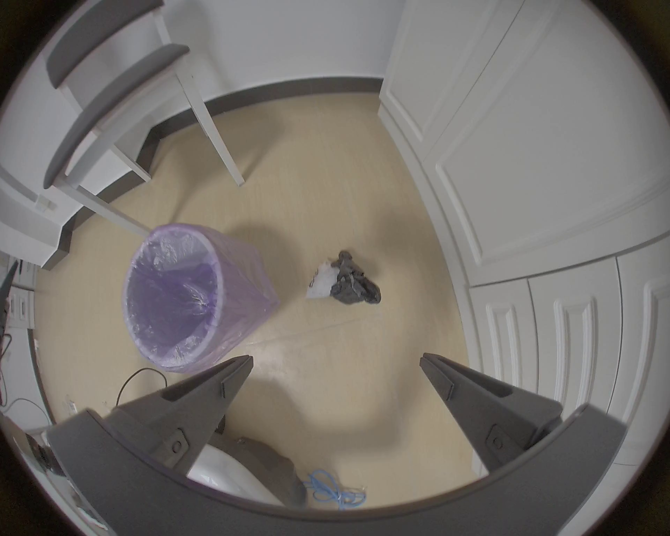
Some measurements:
### what is distance of point (384, 171) to the camera
I need it in millimeters. Digits only.
573

### Depth to point (194, 175), please. I need it in millimeters. Digits only.
518

### How far away does point (382, 128) sit from the point where this was shot? I need it in millimeters. Digits only.
624

### What is the distance between point (275, 285) and point (293, 258), measured point to point? I need it in millimeters. Digits only.
88

### Quick one: point (318, 275) or point (330, 215), which is farther out from the camera?
point (330, 215)

### How far is point (293, 258) from me, looking through this camera? I need it in millimeters. Digits only.
487

### How far apart, point to point, are point (318, 275) and point (384, 171)? I need it in millimeters. Digits only.
436

### Compute the depth of point (275, 285) in camera coordinates. I need it in millimeters. Digits only.
469

